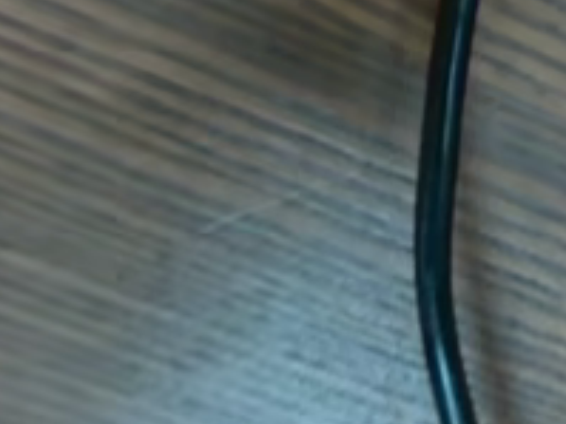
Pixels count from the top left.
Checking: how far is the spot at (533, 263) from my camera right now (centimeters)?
about 13.7 cm
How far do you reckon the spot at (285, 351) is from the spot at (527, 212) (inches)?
about 1.7 in
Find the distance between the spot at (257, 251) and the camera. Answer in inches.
about 5.7 in
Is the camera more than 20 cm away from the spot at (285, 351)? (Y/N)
N
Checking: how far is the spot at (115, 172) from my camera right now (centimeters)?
about 14.3 cm
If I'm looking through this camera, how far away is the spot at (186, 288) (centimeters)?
about 14.8 cm
